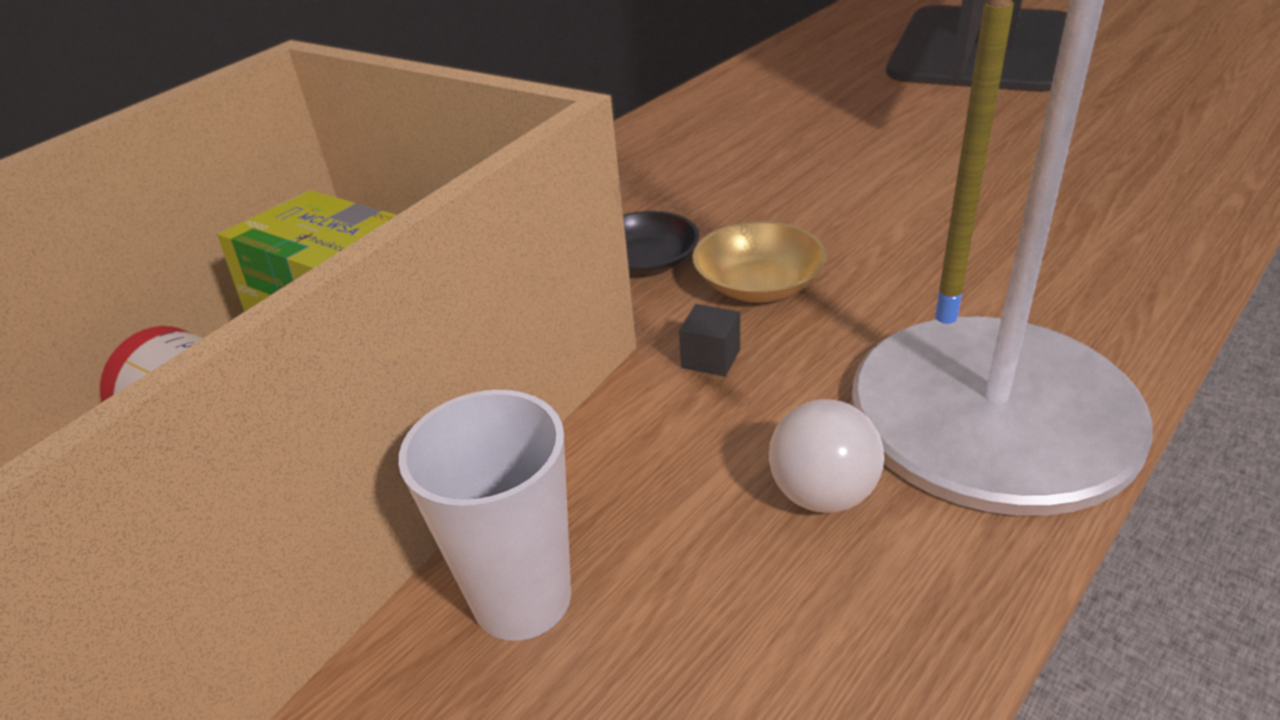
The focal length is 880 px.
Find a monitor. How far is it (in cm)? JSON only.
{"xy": [937, 43], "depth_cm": 93.1}
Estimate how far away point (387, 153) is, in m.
0.581
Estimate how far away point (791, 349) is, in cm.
56.0
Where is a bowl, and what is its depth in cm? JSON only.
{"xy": [759, 260], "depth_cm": 63.7}
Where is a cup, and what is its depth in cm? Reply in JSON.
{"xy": [505, 529], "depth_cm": 34.9}
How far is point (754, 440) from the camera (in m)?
0.498
